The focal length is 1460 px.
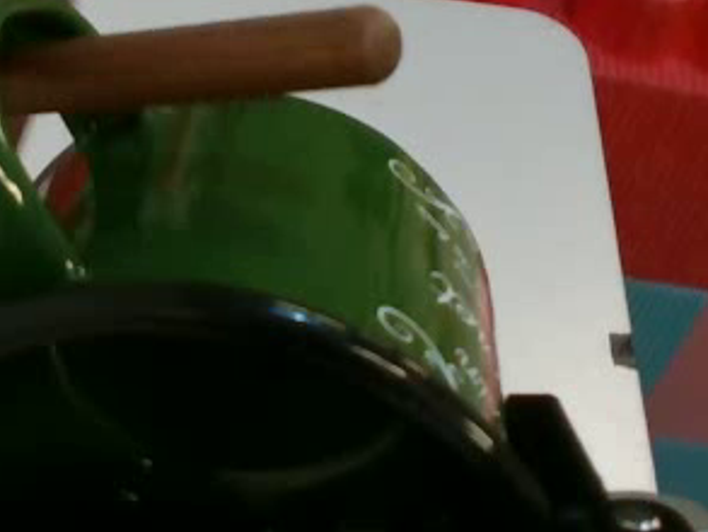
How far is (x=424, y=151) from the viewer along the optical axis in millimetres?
610

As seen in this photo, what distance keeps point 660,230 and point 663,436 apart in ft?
0.681

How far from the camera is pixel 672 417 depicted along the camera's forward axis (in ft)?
3.349

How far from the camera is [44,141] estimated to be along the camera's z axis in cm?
57.1

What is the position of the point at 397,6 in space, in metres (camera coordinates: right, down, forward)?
(0.020, -0.119, 0.668)

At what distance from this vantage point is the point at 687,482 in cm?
107.8

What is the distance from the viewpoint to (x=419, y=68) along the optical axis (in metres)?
0.644

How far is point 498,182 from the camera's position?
1.987ft

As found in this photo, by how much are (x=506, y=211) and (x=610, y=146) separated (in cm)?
26.2

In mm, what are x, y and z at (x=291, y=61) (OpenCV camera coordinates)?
(-7, -24, 173)

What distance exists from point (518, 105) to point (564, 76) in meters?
0.031

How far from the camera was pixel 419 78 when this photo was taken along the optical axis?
0.639 m

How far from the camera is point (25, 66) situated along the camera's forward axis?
0.178 m

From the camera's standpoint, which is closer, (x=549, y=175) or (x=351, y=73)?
(x=351, y=73)

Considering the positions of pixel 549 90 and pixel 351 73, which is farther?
pixel 549 90

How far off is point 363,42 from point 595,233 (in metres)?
0.437

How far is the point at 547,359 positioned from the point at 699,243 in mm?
372

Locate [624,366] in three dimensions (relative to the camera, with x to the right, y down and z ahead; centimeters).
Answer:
(10.0, 3.7, 55.5)

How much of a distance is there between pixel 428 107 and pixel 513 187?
54 mm

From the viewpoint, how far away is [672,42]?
2.656 feet
